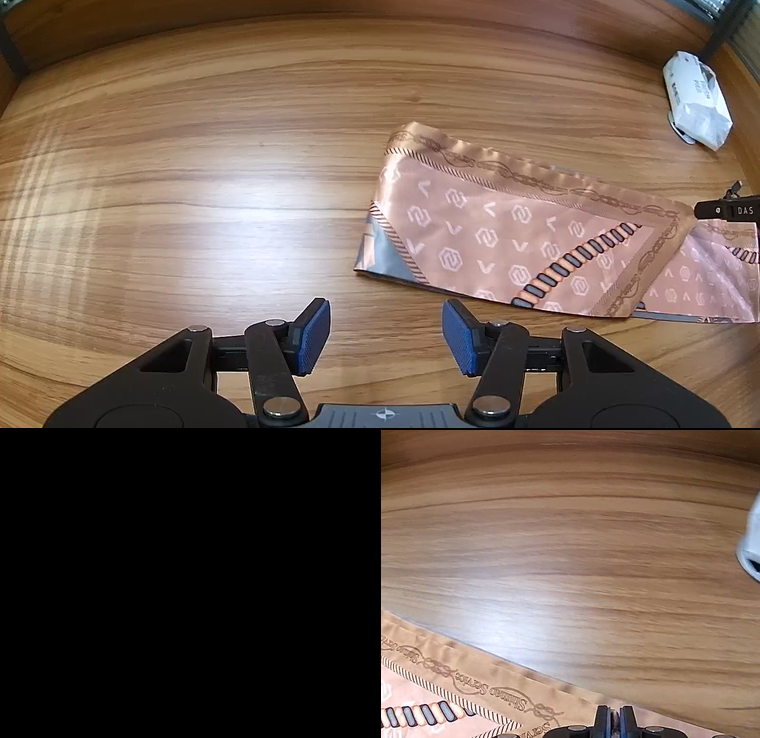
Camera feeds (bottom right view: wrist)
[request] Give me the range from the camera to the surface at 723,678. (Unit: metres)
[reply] 0.188 metres or so.
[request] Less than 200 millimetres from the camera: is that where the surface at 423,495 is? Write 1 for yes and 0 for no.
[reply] 0
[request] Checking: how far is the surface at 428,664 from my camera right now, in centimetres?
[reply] Depth: 21.7 centimetres.
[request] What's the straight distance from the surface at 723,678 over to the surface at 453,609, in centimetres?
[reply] ~20.5 centimetres
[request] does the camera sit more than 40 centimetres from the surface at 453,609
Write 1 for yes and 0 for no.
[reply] 0
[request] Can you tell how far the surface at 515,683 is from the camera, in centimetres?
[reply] That's 20.3 centimetres.
